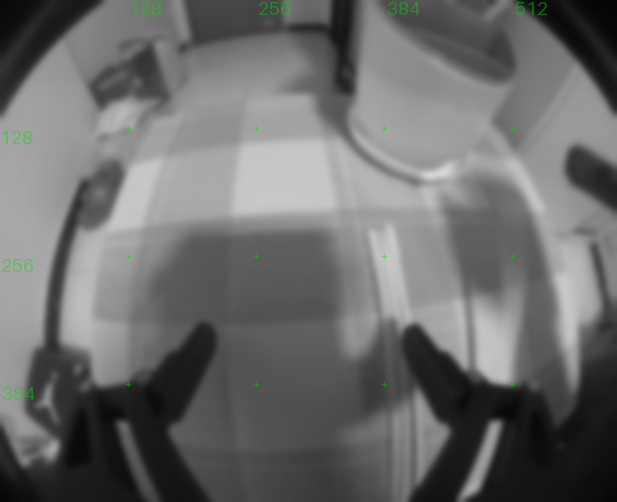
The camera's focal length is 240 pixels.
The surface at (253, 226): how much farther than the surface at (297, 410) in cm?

4.0 centimetres

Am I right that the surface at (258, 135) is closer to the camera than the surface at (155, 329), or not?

no

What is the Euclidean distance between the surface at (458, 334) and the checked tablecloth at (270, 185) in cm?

16.6 centimetres

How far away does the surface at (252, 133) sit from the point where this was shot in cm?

18.5 centimetres

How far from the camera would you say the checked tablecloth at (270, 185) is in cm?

16.4 centimetres

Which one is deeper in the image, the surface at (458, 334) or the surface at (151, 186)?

the surface at (151, 186)

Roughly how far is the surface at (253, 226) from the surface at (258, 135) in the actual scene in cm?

9.3 centimetres

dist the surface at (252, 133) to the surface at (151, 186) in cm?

10.0 centimetres

